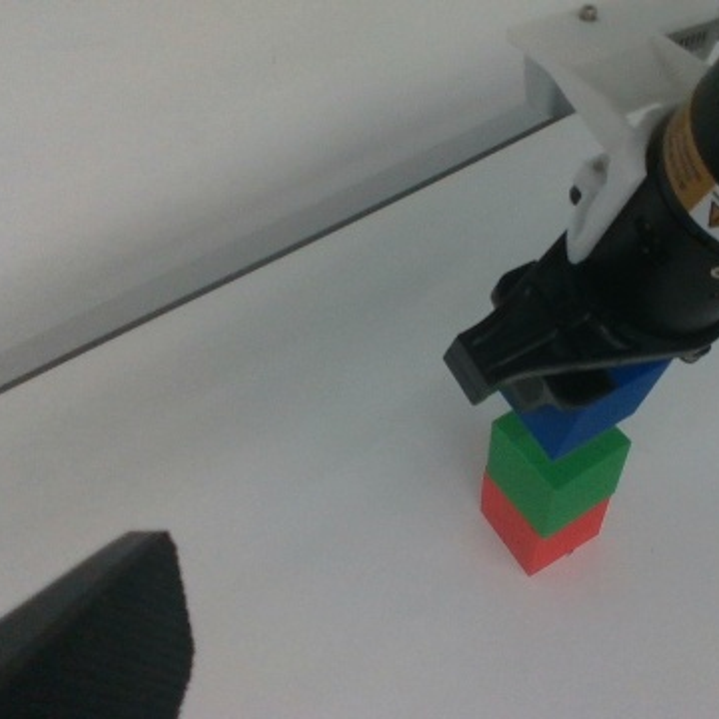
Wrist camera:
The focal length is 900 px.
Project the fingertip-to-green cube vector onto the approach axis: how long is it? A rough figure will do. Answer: ~281 mm
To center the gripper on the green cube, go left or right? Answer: right
